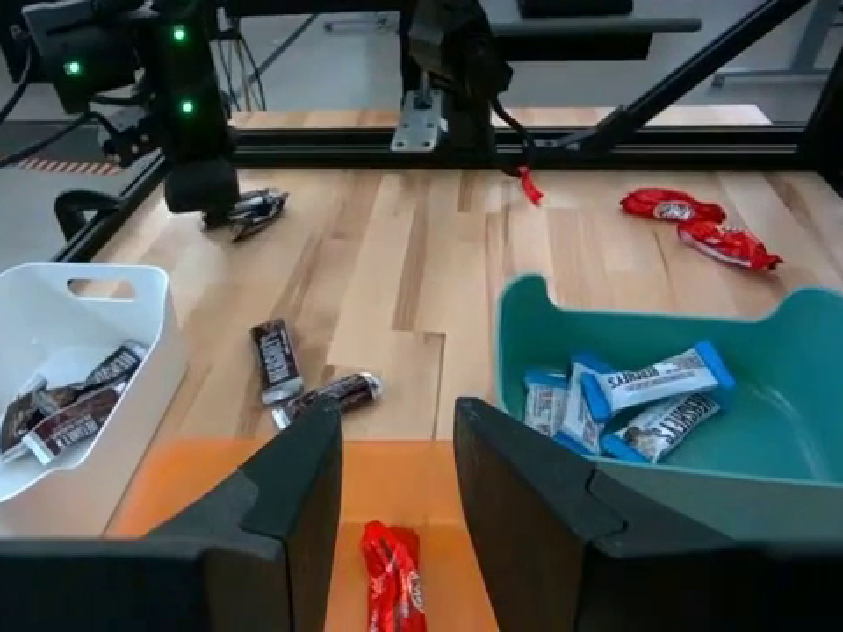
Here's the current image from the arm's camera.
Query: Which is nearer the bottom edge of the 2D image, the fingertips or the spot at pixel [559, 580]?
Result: the spot at pixel [559, 580]
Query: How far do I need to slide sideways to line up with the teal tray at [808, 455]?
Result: right 10.2 inches
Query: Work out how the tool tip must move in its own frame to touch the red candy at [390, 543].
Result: right 0.5 inches / down 6.1 inches / forward 5.6 inches
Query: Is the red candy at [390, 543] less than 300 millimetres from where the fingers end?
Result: yes
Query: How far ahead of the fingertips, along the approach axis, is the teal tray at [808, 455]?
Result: 7.4 inches
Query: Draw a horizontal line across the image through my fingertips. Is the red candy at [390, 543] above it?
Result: no
